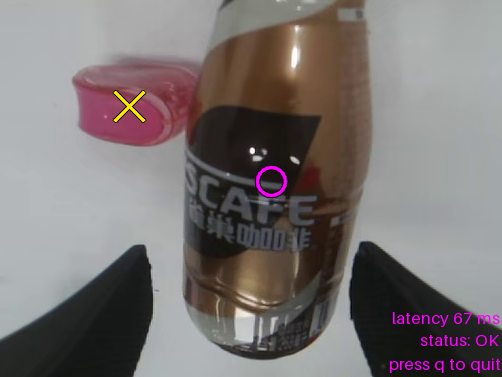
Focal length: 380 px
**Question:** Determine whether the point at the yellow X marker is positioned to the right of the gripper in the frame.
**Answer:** no

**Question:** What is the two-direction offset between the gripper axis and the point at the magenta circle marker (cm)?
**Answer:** Needs 0.6 centimeters to the right and 3.1 centimeters up to point at the point at the magenta circle marker.

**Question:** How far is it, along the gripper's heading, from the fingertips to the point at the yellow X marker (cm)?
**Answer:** The point at the yellow X marker: 1.6 centimeters.

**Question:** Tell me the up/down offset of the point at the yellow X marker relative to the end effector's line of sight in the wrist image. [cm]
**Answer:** Go 4.4 centimeters up.

